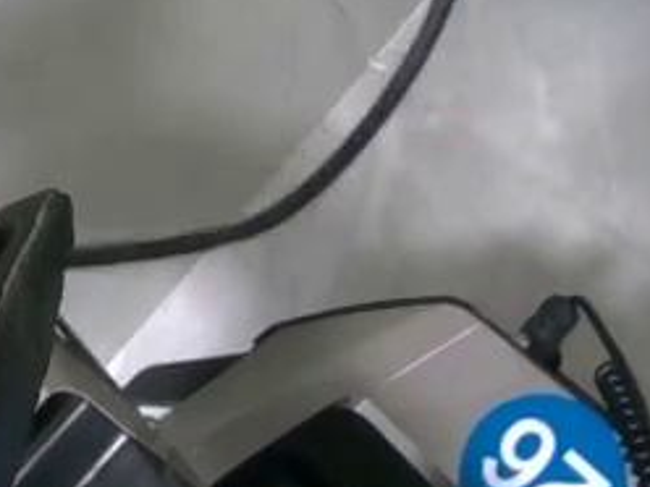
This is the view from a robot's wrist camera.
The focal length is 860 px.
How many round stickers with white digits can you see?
One
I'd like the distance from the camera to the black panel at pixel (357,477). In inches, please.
21.5
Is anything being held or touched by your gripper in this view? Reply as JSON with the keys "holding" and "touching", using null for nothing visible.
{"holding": null, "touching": null}
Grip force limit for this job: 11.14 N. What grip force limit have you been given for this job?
The grip force limit for this job is 11.14 N.
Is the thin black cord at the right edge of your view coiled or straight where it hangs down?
Coiled
